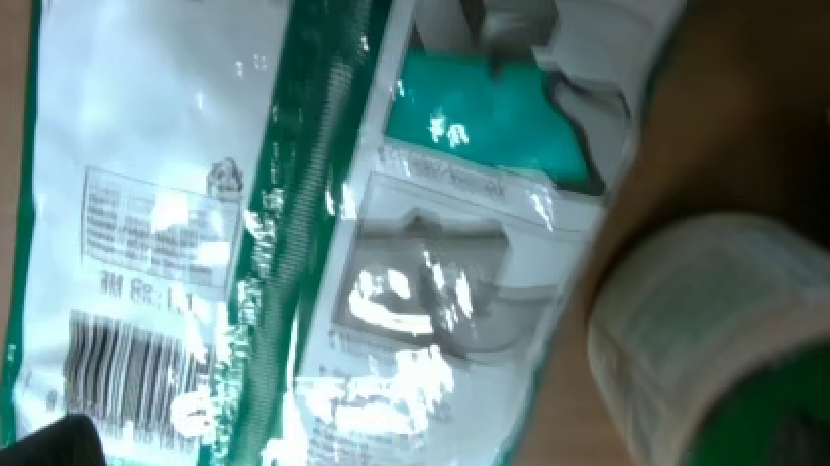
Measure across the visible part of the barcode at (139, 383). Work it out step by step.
True size ≈ 3.1 cm
Edge pixels: (64, 368), (187, 393)
Size in pixels = sqrt((187 - 64)^2 + (393 - 368)^2) = 126 px
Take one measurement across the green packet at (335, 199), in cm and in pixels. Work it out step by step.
True size ≈ 13.5 cm
Edge pixels: (22, 174), (600, 221)
Size in pixels = sqrt((600 - 22)^2 + (221 - 174)^2) = 580 px
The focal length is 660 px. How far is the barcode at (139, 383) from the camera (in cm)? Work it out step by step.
Depth = focal length * true size / size in pixels = 660 * 3.1 / 126 = 16.2 cm
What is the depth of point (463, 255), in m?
0.159
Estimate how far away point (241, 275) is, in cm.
15.6
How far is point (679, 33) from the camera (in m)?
0.152
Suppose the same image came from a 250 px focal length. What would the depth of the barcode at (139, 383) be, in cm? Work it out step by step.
Depth = focal length * true size / size in pixels = 250 * 3.1 / 126 = 6.2 cm
